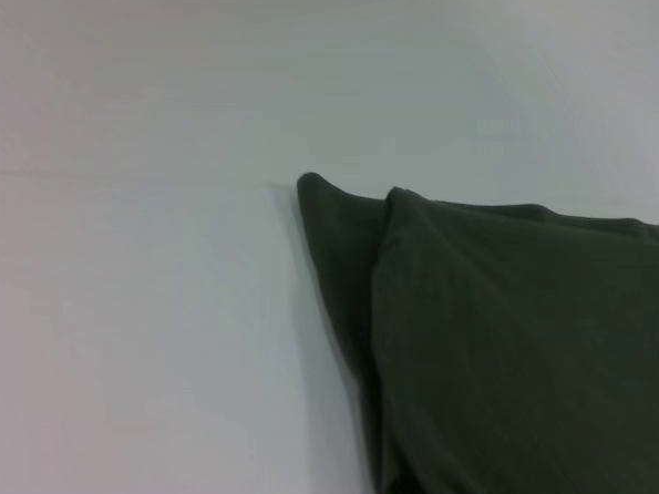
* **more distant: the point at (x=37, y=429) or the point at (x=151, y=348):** the point at (x=151, y=348)
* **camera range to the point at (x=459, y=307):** 31.1 cm
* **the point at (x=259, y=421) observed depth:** 24.2 cm
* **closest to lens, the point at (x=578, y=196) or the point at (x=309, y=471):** the point at (x=309, y=471)
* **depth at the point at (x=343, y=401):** 25.8 cm
